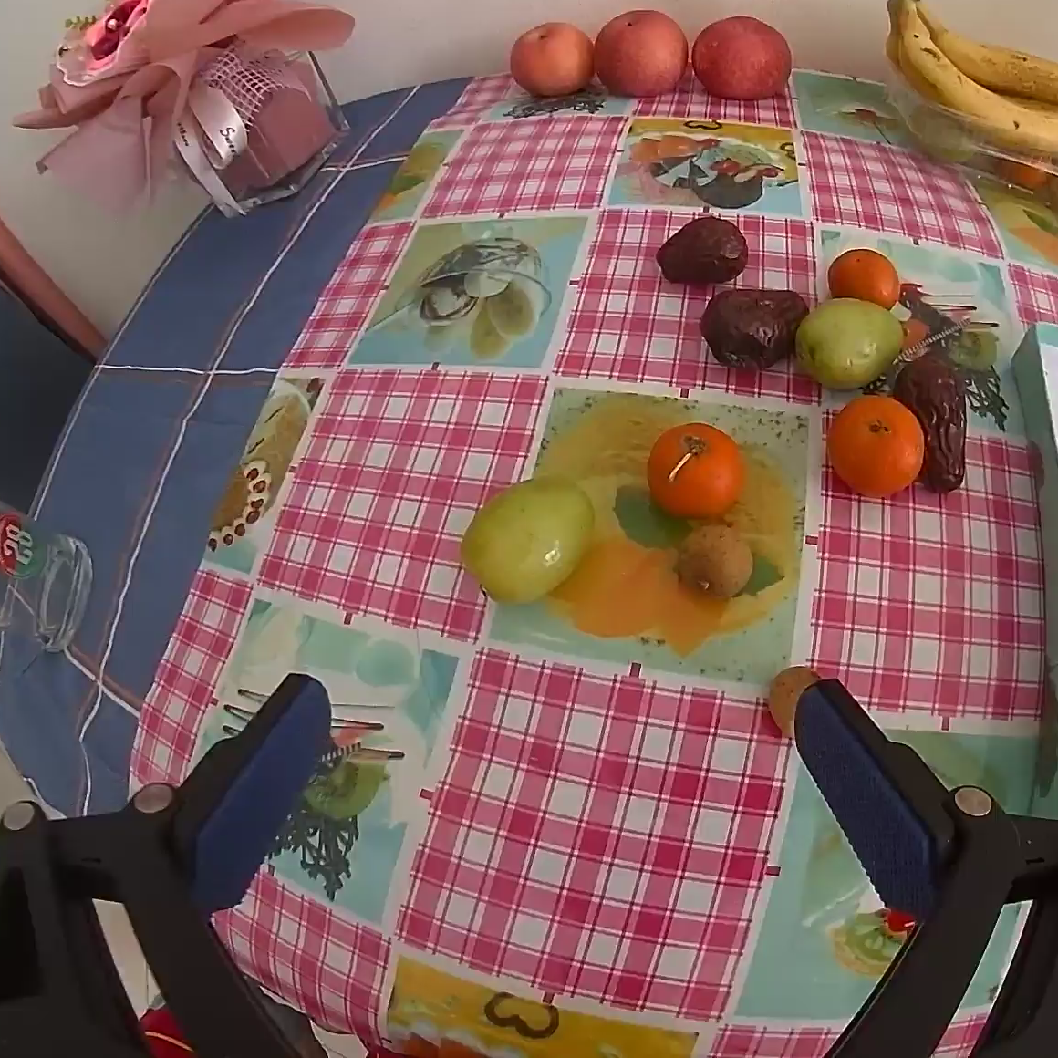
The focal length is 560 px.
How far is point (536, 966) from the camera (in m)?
0.146
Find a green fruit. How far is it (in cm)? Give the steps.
Position in the image: (525, 541)
Edges: (478, 581), (583, 492)
Size in the image = √((583 - 478)² + (581 - 492)²) = 138 px
Real size ≈ 4.6 cm
Depth = focal length · real size / size in the image = 560 · 4.6 / 138 = 18.7 cm
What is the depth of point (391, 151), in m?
0.370
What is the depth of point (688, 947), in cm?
14.1
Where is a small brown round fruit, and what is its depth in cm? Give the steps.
Position in the image: (712, 562)
Edges: (680, 548), (751, 572)
Size in the image = √((751 - 680)² + (572 - 548)²) = 75 px
Real size ≈ 2.5 cm
Depth = focal length · real size / size in the image = 560 · 2.5 / 75 = 18.7 cm
